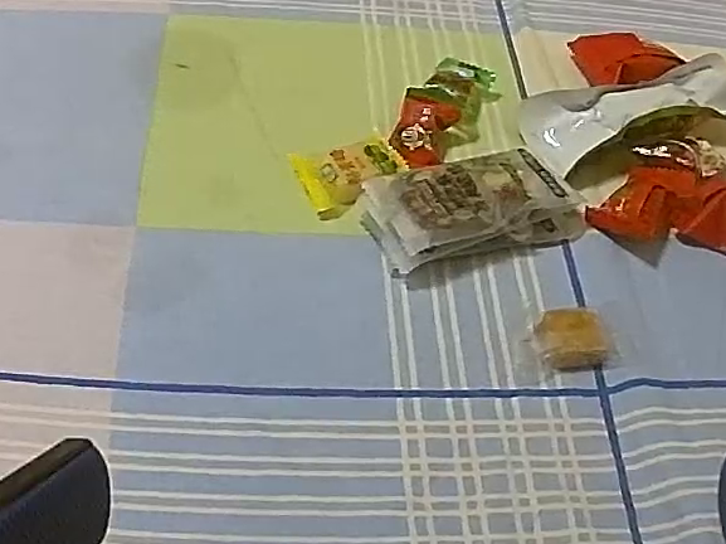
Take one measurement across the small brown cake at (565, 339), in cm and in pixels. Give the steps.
True span ≈ 3.1 cm
Edges: (531, 342), (610, 336)
Span in the image = √((610 - 531)² + (342 - 336)²) = 79 px
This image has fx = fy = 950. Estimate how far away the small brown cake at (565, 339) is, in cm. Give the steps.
Depth = focal length × true span / span in the image = 950 × 3.1 / 79 = 37.3 cm
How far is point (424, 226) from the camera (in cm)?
36.4
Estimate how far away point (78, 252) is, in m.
0.35
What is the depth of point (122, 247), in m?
0.36
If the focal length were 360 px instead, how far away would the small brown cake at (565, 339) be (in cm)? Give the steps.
Depth = focal length × true span / span in the image = 360 × 3.1 / 79 = 14.1 cm
